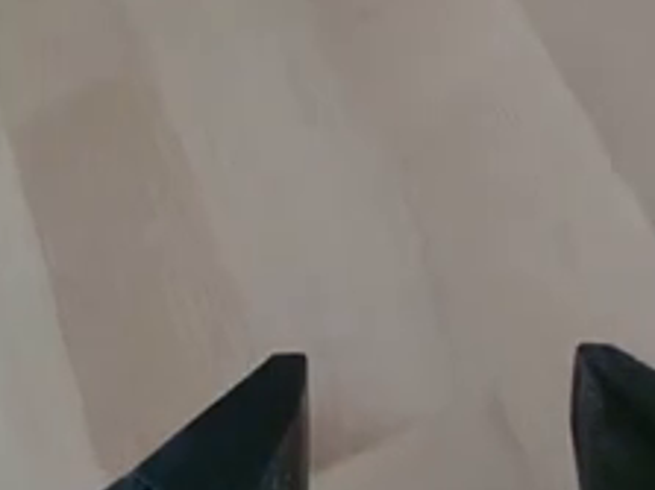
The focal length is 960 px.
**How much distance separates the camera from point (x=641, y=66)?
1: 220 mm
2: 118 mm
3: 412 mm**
1: 220 mm

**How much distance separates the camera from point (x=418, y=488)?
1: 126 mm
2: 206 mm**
2: 206 mm

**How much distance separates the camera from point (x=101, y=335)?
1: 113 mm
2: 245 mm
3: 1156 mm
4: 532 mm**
2: 245 mm

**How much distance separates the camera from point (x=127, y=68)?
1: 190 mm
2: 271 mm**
2: 271 mm

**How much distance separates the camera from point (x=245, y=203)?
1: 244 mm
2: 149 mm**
1: 244 mm

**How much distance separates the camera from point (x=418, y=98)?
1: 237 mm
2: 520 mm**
1: 237 mm

